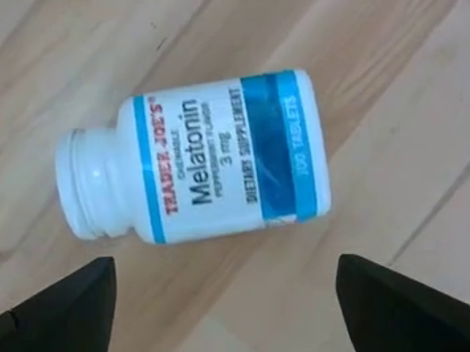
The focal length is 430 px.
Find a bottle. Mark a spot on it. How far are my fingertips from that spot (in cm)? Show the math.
Where the fingertips would meet: pixel (226, 276), depth ≈ 11.0 cm
Bottle: pixel (204, 170), depth ≈ 13.1 cm
Forward = object depth - fingertip depth = 13.1 - 11.0 = 2.1 cm
Right of the fingertips ≈ -0.5 cm
Down from the fingertips ≈ -2.9 cm
Straight-line distance = √(forward² + right² + down²) = √(2.1² + (-0.5)² + (-2.9)²) = 3.6 cm
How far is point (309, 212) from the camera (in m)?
0.131
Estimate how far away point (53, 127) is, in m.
0.173
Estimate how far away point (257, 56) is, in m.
0.170
